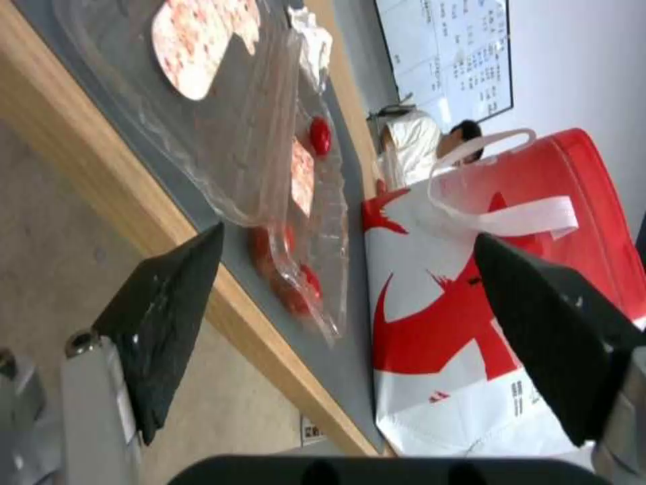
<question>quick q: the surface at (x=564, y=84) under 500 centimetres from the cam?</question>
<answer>yes</answer>
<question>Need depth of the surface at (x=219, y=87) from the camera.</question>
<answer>Somewhere near 20.1 centimetres.</answer>
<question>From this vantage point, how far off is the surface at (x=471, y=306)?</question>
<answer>Estimated at 34.5 centimetres.</answer>
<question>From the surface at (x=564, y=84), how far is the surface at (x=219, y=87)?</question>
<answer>The distance is about 345.2 centimetres.</answer>
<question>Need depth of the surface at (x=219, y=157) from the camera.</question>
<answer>Somewhere near 18.4 centimetres.</answer>
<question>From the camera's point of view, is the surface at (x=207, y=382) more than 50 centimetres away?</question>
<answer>yes</answer>
